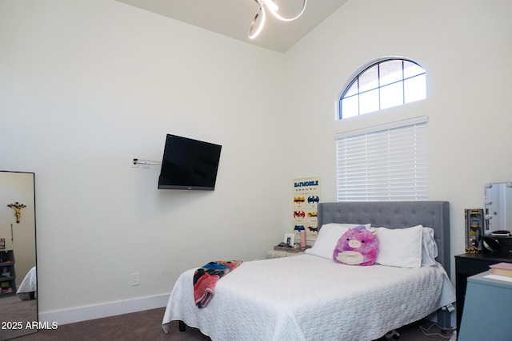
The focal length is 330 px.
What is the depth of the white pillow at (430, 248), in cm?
295.9
